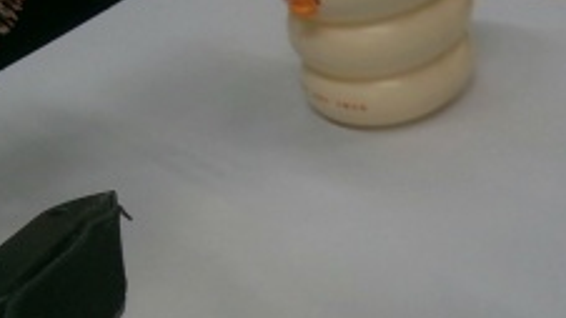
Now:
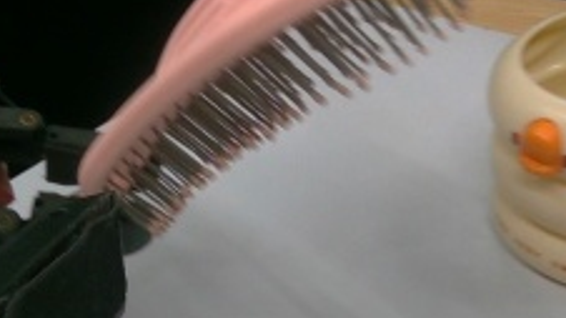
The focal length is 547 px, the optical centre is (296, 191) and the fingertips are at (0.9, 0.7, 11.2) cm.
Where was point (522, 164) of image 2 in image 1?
[292, 12]
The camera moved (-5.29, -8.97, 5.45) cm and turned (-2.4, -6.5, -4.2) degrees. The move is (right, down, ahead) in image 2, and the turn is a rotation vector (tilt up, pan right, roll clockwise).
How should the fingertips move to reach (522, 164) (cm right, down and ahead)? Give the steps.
In image 1: (292, 12)
Lens distortion: small
Without the rotation = (292, 12) rotated by (2.4, 6.5, 4.2) degrees = (369, -13)
Shift in y = -13 - 164 = -177 px
Pixels from centre = -13 - 191 = -204 px
Depth = (focal length * move down - pixels from centre * move ahead) / shift = (547 * (-8.97) - (-204) * 5.45) / (-177) = (-4906.59 - (-1111.8)) / (-177) = -3794.79 / (-177) = 21.4 cm
Right of the camera = (x - centre x) * depth / focal length = (522 - 296) * 21.4 / 547 = 8.8 cm
Down from the camera = (y - centre y) * depth / focal length = (164 - 191) * 21.4 / 547 = -1.1 cm
Offset = (right, down, depth) - fingertips = (8.8, -1.1, 21.4) - (0.9, 0.7, 11.2) = (7.9, -1.8, 10.2) cm
If I closed now, would that point be between the fingertips? no
